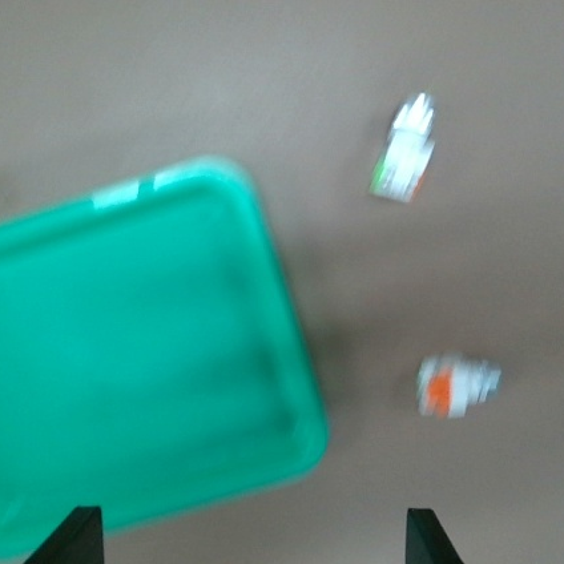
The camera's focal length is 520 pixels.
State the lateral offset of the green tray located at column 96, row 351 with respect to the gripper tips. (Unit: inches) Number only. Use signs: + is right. -5.9
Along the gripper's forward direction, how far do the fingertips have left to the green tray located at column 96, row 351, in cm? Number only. 26.5
